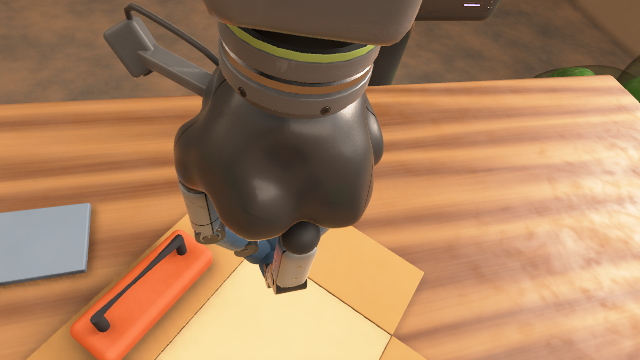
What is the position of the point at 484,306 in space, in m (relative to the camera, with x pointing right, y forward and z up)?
(0.183, 0.444, -0.140)

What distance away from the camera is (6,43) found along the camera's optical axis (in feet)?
5.23

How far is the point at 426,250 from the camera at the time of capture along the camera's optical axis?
47.6 cm

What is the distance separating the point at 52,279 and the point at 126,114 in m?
0.23

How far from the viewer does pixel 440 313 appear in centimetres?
43.0

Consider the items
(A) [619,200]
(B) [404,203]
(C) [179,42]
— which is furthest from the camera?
(C) [179,42]

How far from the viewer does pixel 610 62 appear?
2299 millimetres

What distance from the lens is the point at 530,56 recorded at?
7.198 ft

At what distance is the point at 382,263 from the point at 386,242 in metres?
0.03

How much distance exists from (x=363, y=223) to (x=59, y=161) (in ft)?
1.20

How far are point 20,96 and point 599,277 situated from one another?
5.782 ft

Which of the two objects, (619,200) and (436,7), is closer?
(619,200)

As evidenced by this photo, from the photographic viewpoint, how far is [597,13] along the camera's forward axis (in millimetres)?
2558

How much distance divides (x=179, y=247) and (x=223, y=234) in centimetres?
16.7

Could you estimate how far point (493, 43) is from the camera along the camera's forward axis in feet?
7.26

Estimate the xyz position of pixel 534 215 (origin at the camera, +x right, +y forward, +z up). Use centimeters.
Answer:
(28.8, 53.7, -4.8)

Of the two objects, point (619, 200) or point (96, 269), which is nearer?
point (96, 269)

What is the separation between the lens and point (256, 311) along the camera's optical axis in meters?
0.40

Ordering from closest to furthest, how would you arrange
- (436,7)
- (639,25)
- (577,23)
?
(436,7), (639,25), (577,23)

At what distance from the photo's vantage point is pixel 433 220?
1.655ft

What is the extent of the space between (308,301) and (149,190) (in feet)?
0.73

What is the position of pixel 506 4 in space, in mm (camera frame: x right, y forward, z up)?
(1181, 2533, 1111)

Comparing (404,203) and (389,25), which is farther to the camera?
(404,203)
